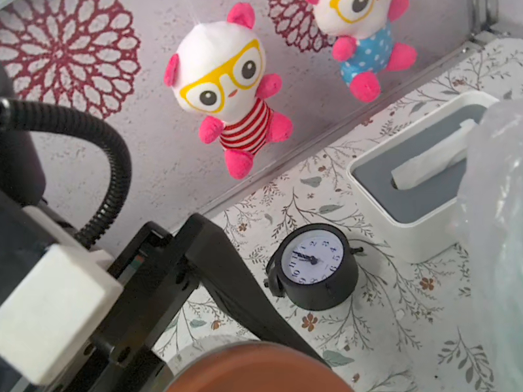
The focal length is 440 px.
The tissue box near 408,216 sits 446 mm from the camera.
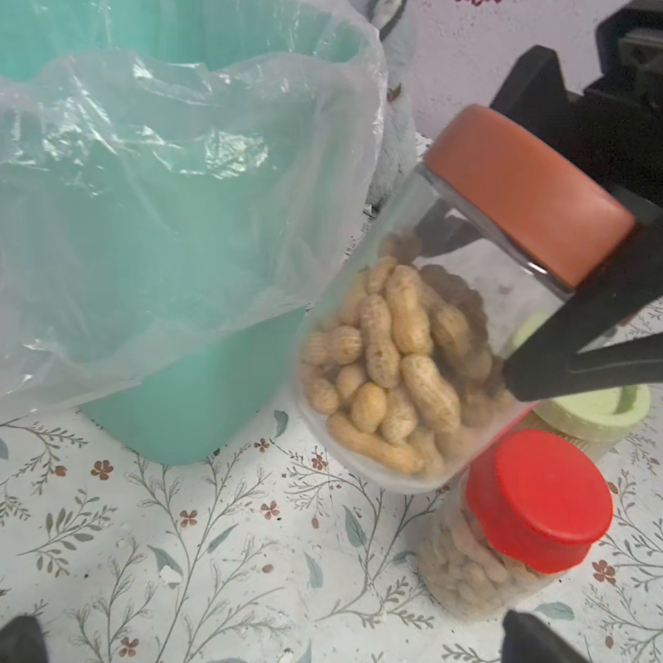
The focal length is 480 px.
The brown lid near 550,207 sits 130 mm from the camera.
